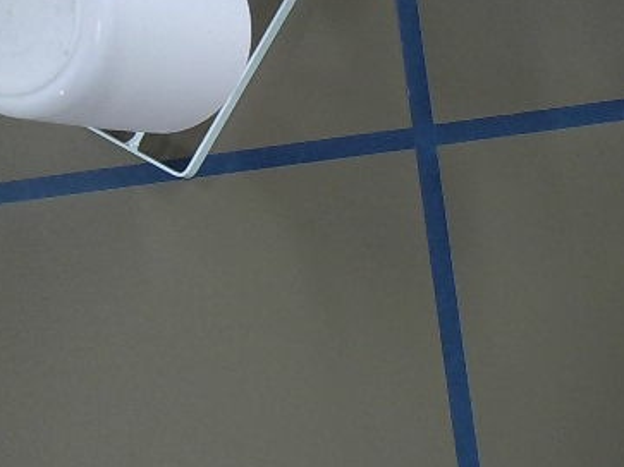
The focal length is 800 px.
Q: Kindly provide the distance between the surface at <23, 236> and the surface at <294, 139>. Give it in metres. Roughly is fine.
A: 0.13 metres.
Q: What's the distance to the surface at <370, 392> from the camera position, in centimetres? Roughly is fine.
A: 37 centimetres.
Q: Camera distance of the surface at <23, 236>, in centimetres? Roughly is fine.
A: 38 centimetres.
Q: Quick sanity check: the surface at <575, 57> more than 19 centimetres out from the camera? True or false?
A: True.
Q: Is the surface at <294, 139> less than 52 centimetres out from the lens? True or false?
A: True.
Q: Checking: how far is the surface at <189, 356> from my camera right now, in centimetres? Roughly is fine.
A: 38 centimetres.
